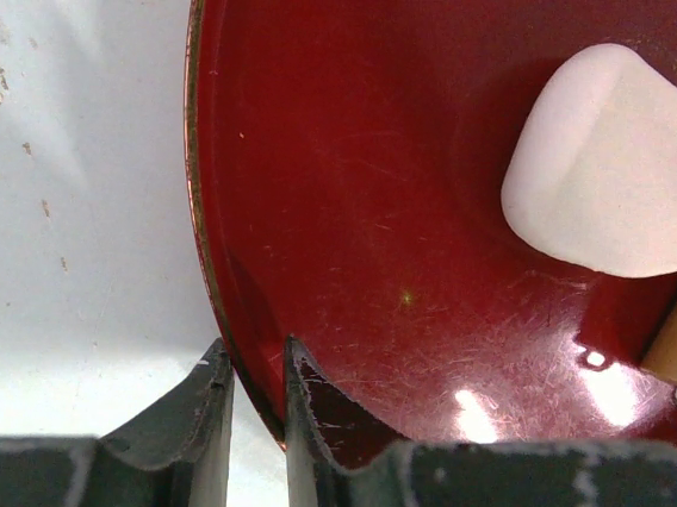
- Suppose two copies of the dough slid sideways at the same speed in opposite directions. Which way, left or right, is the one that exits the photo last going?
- left
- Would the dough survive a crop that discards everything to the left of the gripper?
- yes
